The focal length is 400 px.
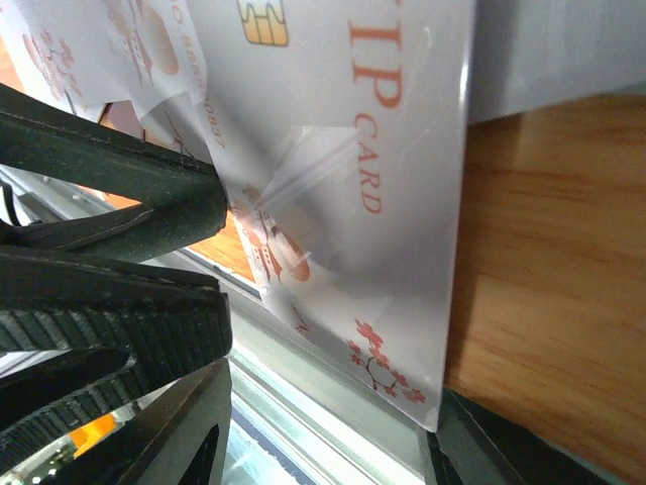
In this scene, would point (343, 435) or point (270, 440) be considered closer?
point (343, 435)

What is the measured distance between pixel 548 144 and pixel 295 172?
0.04m

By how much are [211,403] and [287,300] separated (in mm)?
29

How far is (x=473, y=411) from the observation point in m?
0.07

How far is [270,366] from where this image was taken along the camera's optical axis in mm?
129

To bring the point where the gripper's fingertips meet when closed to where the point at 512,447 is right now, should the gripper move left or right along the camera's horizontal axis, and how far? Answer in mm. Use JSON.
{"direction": "right", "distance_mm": 27}

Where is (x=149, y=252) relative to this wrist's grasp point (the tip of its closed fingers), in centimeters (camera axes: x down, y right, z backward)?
(-3.1, -4.2, 0.0)

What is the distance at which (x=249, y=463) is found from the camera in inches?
7.79

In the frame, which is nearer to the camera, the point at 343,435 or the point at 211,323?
the point at 211,323

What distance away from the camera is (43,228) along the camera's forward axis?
0.337ft

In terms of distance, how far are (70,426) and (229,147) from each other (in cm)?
5.7

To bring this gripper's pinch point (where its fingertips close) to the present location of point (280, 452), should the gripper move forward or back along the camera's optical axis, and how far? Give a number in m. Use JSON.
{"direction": "forward", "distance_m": 0.071}

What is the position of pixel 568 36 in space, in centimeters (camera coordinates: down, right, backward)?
(-1.8, 2.2, -3.4)

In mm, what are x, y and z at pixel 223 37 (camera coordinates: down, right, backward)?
(-32, -16, -63)

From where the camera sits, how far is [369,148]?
5.5 cm

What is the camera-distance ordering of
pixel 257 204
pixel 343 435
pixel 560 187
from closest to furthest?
1. pixel 560 187
2. pixel 257 204
3. pixel 343 435

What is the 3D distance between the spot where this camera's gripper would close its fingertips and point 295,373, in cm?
3.1

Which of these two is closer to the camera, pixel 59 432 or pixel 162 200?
pixel 59 432

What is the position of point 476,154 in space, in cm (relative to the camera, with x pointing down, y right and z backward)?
(-1.0, 1.8, -4.6)

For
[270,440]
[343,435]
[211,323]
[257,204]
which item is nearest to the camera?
[211,323]

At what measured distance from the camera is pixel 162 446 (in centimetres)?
6.2

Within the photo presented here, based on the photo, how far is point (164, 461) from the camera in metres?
0.06

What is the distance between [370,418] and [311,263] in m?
0.05

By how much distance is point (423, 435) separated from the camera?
0.09 m

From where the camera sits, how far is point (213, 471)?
3.36 inches

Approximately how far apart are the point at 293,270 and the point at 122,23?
6.4 cm
